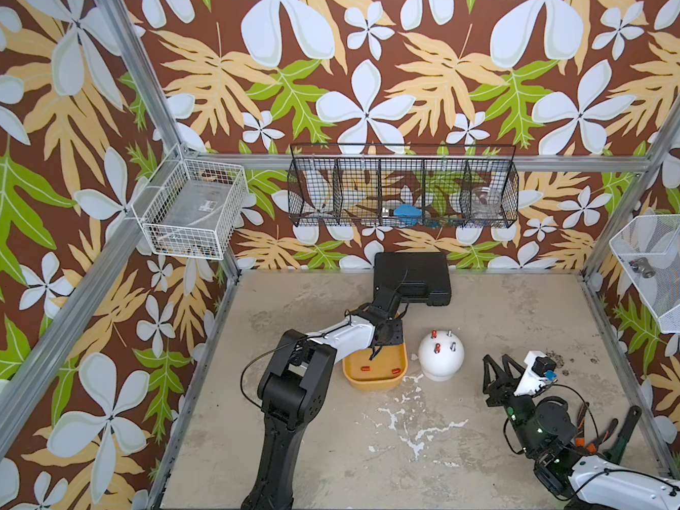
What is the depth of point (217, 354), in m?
1.050
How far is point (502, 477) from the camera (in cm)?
83.1
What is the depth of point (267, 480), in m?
0.624
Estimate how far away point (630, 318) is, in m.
1.058
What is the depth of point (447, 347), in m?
0.907
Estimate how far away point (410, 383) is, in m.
0.977
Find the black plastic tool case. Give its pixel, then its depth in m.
(398, 276), 1.158 m
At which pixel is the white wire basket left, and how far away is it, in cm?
(204, 218), 83.6 cm
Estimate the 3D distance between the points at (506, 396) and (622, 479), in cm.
22.4
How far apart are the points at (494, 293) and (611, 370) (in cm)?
38.9
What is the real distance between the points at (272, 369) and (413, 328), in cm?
56.0
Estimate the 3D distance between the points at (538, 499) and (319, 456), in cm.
49.7
